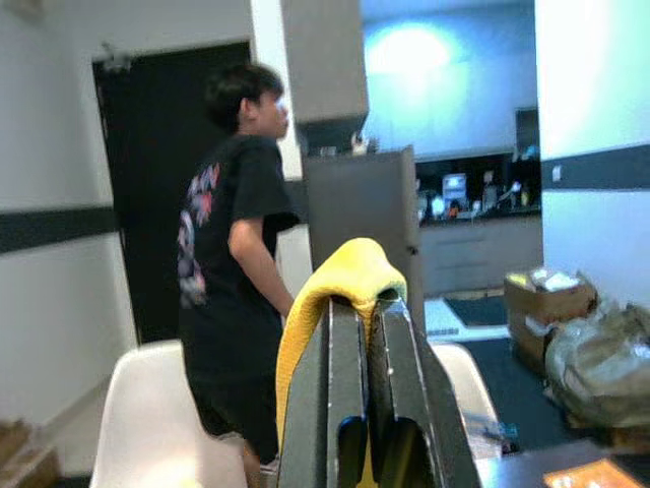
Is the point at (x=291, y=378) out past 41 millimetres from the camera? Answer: Yes.
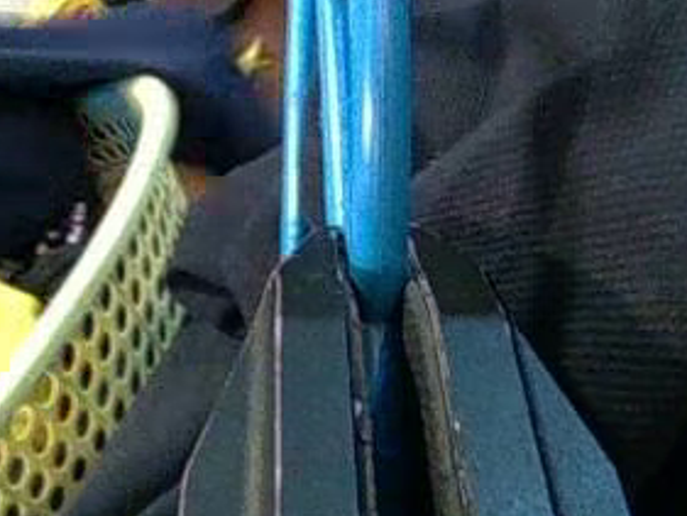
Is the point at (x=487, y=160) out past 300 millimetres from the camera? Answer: No.
